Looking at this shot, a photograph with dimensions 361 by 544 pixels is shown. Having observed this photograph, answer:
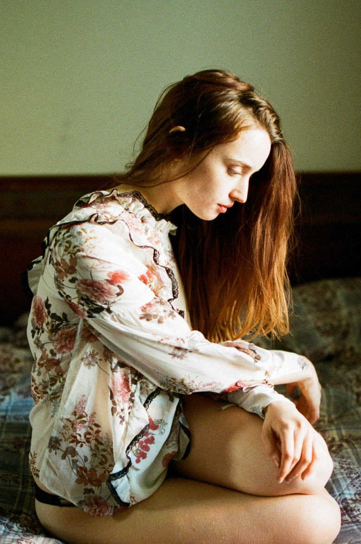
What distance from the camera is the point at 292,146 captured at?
2.41 meters

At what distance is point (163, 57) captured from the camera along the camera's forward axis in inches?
90.4

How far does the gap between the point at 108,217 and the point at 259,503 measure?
496 mm

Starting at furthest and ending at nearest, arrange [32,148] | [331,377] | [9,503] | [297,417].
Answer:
[32,148] > [331,377] > [9,503] > [297,417]

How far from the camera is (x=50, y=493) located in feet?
3.48

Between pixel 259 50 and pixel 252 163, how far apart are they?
4.51 feet

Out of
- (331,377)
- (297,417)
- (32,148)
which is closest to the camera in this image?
(297,417)

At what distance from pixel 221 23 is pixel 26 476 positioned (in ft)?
5.48

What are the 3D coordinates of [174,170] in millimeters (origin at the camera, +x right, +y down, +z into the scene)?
(-10, -171, 1122)

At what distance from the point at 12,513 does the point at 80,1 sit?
171 cm

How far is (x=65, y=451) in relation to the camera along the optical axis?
1.02 meters

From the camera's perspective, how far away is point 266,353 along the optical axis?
1.12 m

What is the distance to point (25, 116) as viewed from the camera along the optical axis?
2284 millimetres

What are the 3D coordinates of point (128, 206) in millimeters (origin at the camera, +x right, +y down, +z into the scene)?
(-89, -112, 1141)

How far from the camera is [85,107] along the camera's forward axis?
2.30m

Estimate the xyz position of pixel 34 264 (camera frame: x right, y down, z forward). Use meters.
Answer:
(-0.26, -0.01, 1.20)

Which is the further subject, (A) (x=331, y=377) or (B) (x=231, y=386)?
(A) (x=331, y=377)

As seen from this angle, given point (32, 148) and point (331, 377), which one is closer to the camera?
point (331, 377)

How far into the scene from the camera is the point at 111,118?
2.31m

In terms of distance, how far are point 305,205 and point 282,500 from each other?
1.51 m

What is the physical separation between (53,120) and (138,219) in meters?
1.29

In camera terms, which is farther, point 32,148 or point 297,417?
point 32,148

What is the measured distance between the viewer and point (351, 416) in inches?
62.9
